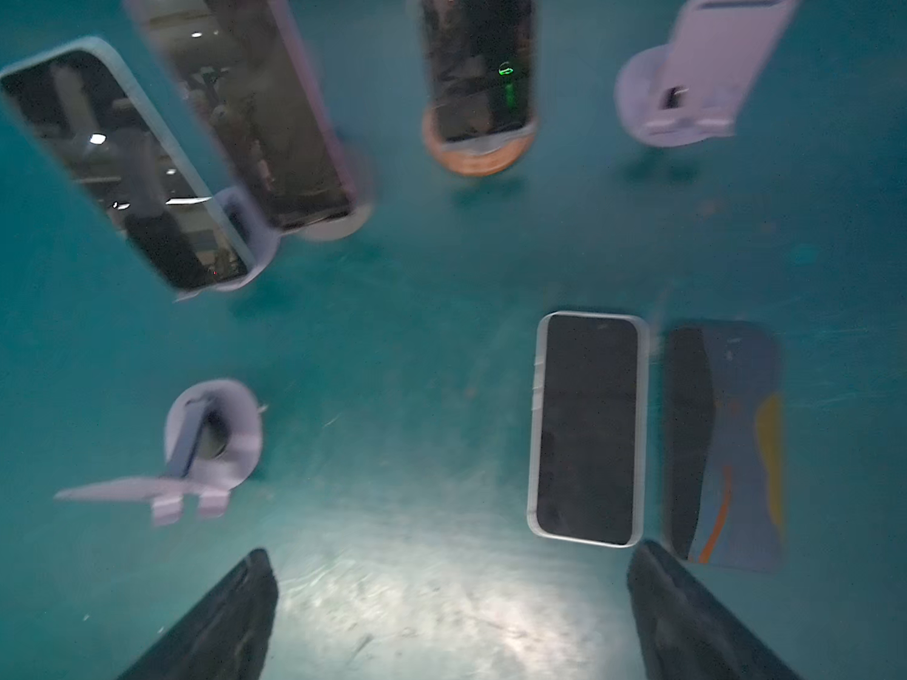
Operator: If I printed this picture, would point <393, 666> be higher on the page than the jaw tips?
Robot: Nope
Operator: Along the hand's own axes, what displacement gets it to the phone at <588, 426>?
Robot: Right 10.5 cm, then down 9.5 cm, then forward 16.9 cm
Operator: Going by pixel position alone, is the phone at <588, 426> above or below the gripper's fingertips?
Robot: Above
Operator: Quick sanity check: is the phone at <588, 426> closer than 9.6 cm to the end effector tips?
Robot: Nope
